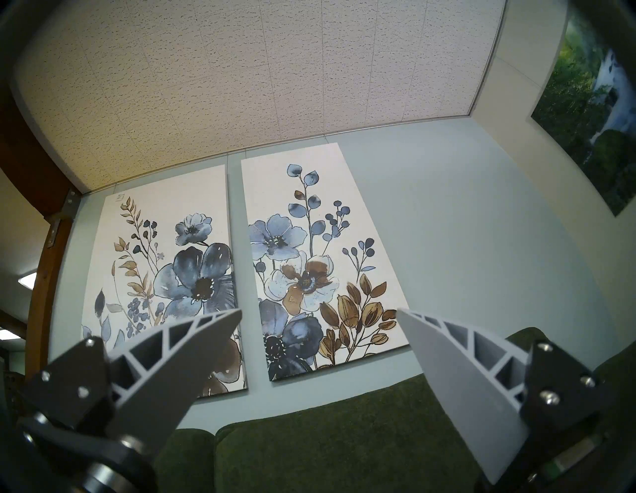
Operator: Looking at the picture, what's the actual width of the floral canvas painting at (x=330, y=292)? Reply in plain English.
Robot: The real-world width of the floral canvas painting at (x=330, y=292) is close to 23.9in.
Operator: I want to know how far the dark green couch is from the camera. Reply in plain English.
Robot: The estimated depth of the dark green couch from the camera is 18.8in.
